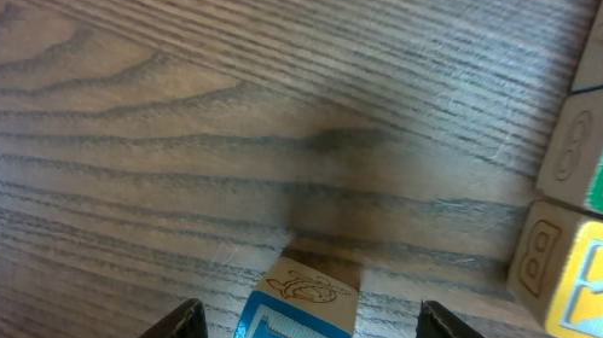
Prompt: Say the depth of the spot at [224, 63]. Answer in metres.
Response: 0.133 metres

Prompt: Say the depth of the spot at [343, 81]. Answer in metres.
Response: 0.126 metres

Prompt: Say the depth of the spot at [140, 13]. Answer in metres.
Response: 0.138 metres

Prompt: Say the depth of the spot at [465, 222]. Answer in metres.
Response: 0.122 metres

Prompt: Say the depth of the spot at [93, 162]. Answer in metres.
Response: 0.146 metres

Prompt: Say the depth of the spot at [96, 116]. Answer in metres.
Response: 0.144 metres

